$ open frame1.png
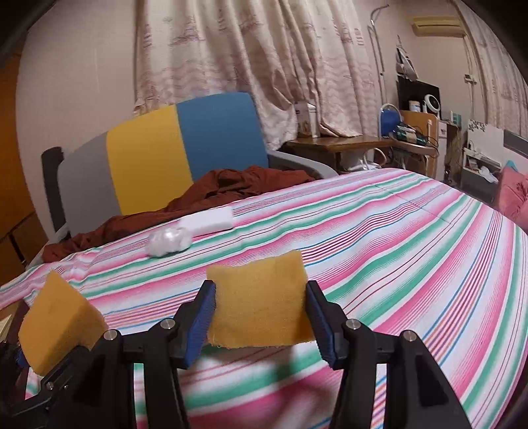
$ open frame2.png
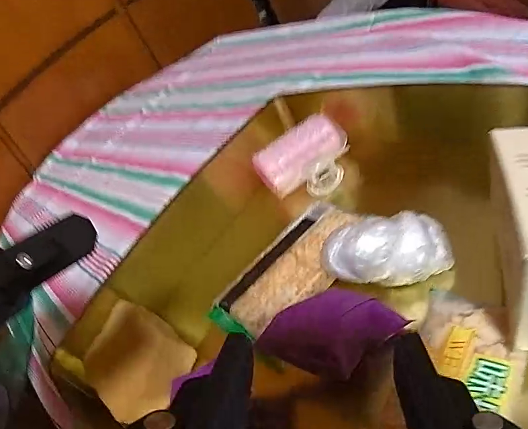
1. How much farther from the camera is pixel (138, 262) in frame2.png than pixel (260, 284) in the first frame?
155 mm.
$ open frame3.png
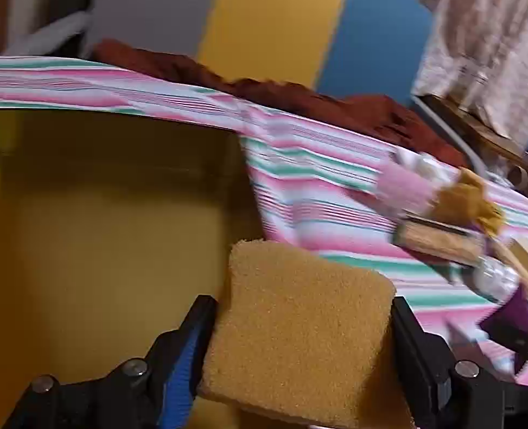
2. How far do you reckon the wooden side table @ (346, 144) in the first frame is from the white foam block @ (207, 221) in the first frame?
Approximately 796 mm.
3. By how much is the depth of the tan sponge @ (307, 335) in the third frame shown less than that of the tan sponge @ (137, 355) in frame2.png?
120 mm.
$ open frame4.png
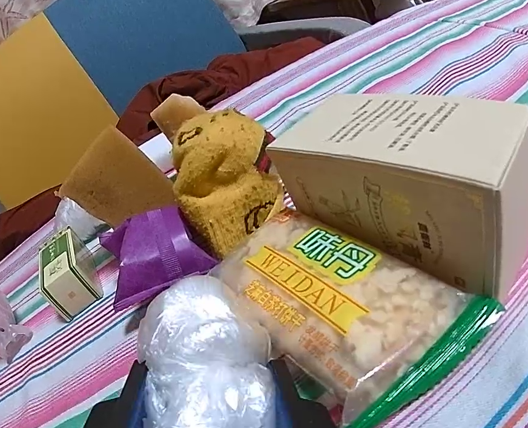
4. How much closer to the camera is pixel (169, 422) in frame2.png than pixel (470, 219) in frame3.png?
282 mm.
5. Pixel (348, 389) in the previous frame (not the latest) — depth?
Approximately 84 mm.
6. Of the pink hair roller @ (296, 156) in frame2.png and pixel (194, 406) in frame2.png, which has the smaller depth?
Pixel (194, 406) in frame2.png.
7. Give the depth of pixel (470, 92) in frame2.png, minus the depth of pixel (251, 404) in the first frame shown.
128 mm.
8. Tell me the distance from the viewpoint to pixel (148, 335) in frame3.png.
Approximately 195 mm.
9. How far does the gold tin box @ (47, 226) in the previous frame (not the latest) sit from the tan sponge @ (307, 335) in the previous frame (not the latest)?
Approximately 233 mm.
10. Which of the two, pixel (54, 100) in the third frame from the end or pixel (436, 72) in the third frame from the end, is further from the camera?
Pixel (54, 100) in the third frame from the end.
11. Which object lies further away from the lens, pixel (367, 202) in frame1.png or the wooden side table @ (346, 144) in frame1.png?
The wooden side table @ (346, 144) in frame1.png.
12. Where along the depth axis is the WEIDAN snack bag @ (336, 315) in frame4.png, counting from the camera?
Approximately 111 mm.
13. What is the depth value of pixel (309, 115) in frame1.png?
Approximately 1013 mm.
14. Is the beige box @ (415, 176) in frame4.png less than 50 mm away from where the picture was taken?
No.
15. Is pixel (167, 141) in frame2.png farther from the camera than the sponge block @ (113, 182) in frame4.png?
Yes.
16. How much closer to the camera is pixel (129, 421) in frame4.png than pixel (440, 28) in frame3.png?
1009 mm.
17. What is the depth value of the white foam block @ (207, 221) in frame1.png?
Approximately 333 mm.
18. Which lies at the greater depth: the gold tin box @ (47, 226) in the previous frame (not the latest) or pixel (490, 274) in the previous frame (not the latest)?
Pixel (490, 274) in the previous frame (not the latest).
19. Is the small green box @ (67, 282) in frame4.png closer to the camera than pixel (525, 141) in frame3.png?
Yes.
